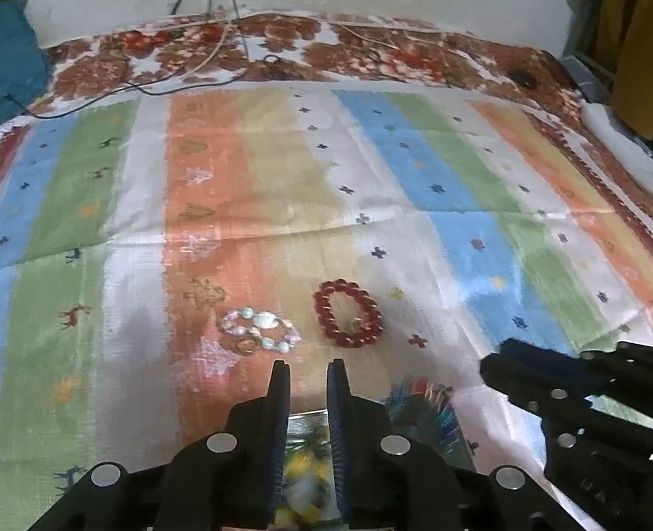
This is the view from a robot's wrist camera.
- closest to cam between the spot at pixel column 518, row 295 and the spot at pixel column 491, row 206? Return JSON.
- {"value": "spot at pixel column 518, row 295"}
- Who's farther from the camera here, the spot at pixel column 523, row 268 or the spot at pixel column 577, row 199? Return JSON.
- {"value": "spot at pixel column 577, row 199"}
- So how far away from us is the spot at pixel column 567, row 348 in this picture (cm)? Return JSON.
- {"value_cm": 36.6}
- The spot at pixel column 539, row 184 or the spot at pixel column 329, row 261, which one's closer? Return JSON.
- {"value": "spot at pixel column 329, row 261"}
- If I drew a straight line from the spot at pixel column 577, row 199 to the spot at pixel column 567, row 348, how long would it be (cm)? Return JSON.
- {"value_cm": 38.3}
- How far apart, point to point, are the spot at pixel column 523, row 268 and the spot at pixel column 518, row 295 (cm)? Return JSON.
- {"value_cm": 5.2}
- Checking: how far is the spot at pixel column 329, row 261 from the spot at pixel column 539, row 184 (cm)? Return JSON.
- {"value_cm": 46.3}
